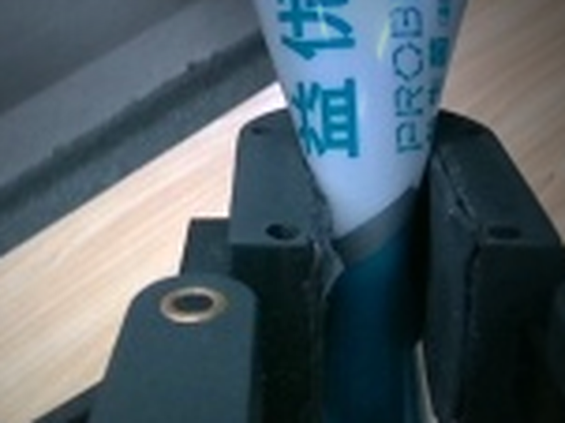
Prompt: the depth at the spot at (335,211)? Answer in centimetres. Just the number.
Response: 9.1

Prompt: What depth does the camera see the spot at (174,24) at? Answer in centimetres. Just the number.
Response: 171.4

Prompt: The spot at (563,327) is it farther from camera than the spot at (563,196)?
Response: no

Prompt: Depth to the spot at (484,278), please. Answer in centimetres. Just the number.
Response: 7.8

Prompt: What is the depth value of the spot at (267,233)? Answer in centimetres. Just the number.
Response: 7.9

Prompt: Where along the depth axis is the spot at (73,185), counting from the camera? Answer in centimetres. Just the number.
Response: 143.9

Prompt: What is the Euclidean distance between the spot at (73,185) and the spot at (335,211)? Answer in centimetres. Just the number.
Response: 140.1

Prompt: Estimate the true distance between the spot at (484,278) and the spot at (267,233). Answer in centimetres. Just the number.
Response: 2.1

